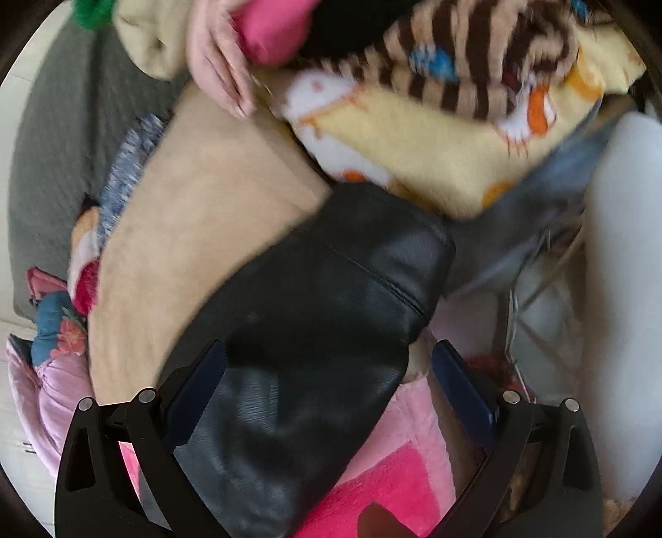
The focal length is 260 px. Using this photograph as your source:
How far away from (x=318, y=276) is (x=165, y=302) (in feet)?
0.61

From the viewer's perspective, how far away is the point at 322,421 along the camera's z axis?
110mm

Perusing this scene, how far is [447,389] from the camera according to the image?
0.09 meters

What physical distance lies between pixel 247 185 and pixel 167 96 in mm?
558

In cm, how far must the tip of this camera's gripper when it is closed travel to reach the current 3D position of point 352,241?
5.4

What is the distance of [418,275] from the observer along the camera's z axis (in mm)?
125

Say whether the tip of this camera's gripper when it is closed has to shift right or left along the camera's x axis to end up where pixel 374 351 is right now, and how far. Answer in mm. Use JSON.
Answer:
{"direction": "right", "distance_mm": 21}

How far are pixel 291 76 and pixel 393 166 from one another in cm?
16.8

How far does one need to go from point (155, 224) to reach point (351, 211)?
0.29 m

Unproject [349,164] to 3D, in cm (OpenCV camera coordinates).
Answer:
(2.0, -10.6, 23.4)

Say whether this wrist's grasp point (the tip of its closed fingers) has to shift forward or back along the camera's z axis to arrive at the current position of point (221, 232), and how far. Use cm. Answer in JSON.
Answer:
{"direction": "forward", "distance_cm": 6.6}

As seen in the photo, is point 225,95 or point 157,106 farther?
point 157,106

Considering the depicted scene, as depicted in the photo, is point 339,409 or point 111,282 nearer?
point 339,409

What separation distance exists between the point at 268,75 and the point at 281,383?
1.139ft

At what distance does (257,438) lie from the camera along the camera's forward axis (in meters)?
0.11

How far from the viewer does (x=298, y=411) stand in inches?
4.42

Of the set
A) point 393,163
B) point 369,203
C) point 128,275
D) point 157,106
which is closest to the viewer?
point 369,203

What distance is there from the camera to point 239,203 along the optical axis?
0.20 m

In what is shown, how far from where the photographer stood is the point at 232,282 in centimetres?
15.8

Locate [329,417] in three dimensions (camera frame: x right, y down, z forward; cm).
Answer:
(0.0, 7.1, 11.0)

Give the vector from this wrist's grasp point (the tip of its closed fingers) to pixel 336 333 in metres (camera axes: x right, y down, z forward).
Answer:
(0.002, -0.007, -0.008)

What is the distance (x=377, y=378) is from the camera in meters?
0.12

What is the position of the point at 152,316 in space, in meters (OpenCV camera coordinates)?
(-0.201, 0.050, 0.236)

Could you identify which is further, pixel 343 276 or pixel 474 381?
pixel 343 276

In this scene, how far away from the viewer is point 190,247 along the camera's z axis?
0.693 feet

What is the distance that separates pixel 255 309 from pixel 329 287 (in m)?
0.04

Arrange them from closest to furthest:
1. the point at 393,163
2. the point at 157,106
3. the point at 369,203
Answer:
the point at 369,203, the point at 393,163, the point at 157,106
